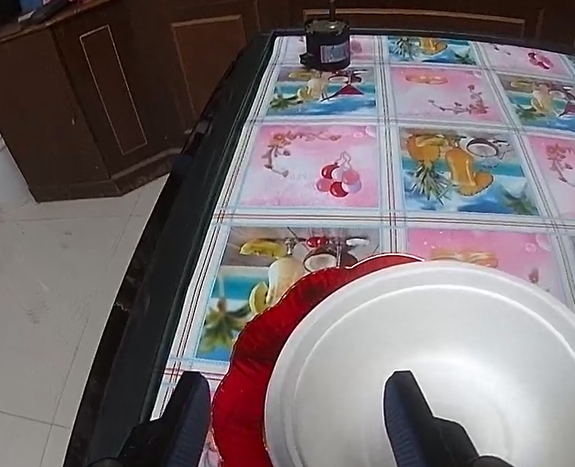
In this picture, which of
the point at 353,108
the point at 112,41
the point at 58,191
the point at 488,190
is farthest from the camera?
the point at 58,191

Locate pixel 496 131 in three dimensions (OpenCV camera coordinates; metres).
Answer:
(0.226, -0.114, 0.447)

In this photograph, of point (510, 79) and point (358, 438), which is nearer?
point (358, 438)

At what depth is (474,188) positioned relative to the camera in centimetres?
38.9

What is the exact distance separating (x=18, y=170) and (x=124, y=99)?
0.584 metres

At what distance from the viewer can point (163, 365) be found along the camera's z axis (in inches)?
11.63

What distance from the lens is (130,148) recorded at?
1.567m

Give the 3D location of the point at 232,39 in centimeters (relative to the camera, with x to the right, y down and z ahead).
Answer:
(-17.4, -61.1, 131.6)

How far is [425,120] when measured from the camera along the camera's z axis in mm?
468

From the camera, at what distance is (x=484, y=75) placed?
21.16 inches

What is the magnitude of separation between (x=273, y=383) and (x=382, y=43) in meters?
0.565

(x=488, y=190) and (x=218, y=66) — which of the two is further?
(x=218, y=66)

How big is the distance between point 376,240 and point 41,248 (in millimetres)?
1509

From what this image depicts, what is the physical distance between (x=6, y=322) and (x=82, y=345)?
350 millimetres

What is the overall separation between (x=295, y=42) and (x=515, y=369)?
0.577 meters

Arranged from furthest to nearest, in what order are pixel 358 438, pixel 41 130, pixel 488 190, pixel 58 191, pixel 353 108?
pixel 58 191
pixel 41 130
pixel 353 108
pixel 488 190
pixel 358 438

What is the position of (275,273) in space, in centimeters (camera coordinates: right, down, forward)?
(-0.9, 3.1, 34.2)

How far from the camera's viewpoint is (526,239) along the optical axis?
0.340 meters

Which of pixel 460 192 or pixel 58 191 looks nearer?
pixel 460 192

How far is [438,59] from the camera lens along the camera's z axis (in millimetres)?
575

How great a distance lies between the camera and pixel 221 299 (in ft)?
1.087

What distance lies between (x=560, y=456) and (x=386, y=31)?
2.092 feet

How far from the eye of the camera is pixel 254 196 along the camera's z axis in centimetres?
40.7
